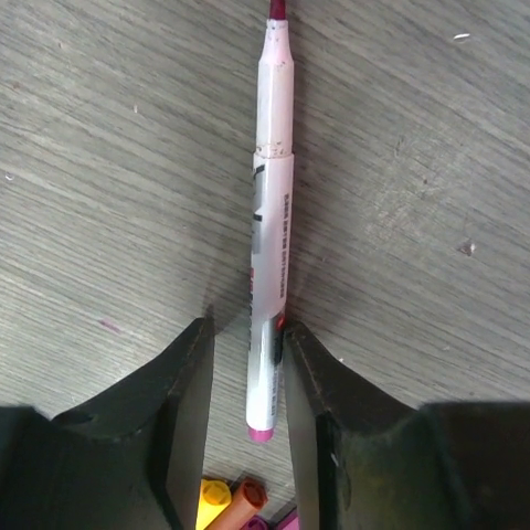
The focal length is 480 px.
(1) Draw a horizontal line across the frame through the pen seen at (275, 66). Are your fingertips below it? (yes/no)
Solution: Yes.
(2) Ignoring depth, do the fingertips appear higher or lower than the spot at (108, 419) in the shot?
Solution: Higher.
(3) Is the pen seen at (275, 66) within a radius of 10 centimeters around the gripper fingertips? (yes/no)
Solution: Yes.
